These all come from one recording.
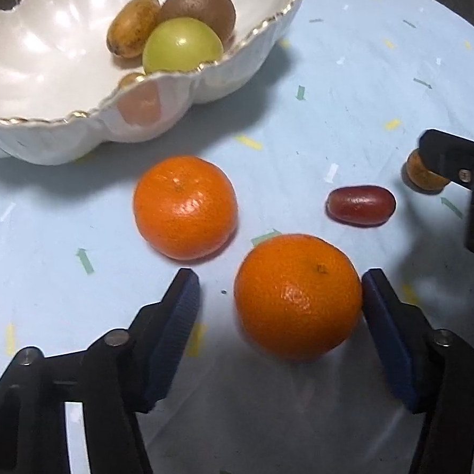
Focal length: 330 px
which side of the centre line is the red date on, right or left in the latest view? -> right
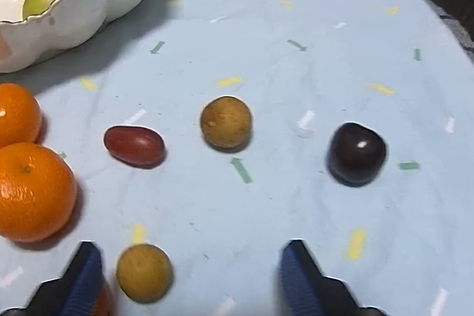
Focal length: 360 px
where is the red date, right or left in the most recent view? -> left
